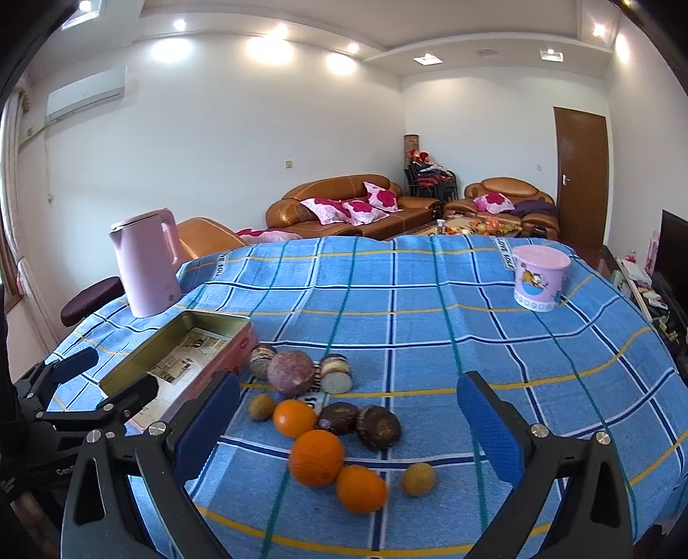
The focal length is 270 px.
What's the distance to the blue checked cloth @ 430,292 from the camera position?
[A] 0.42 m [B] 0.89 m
A

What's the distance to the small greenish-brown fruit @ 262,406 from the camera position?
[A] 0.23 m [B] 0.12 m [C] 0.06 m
A

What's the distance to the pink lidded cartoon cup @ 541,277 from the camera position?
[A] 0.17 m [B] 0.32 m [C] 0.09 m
B

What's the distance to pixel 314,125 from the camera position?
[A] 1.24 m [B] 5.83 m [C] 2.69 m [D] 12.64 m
C

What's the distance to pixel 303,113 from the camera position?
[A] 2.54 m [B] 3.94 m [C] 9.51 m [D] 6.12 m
A

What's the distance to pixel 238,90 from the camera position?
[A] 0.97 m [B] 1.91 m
B

